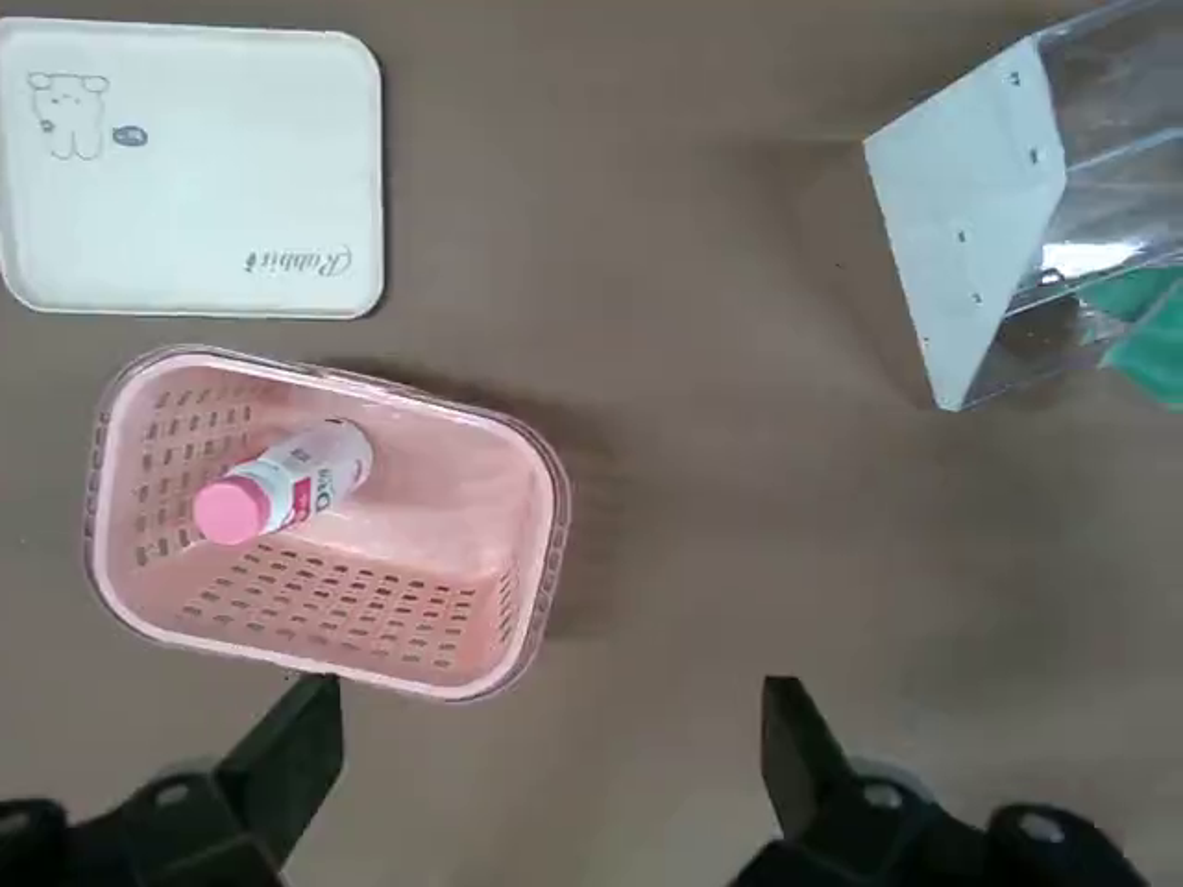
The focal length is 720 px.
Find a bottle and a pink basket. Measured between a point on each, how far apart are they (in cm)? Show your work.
Bottle: at (268, 494), depth ≈ 43.0 cm
Pink basket: at (416, 590), depth ≈ 60.4 cm
Offset in the image plane ≈ 10.2 cm
Depth offset = 60.4 − 43.0 = 17.4 cm
Straight-line distance = √(offset in the image plane² + depth offset²) = √(10.2² + 17.4²) = 20.2 cm
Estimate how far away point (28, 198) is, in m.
0.573
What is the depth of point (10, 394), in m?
0.602
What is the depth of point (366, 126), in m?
0.570
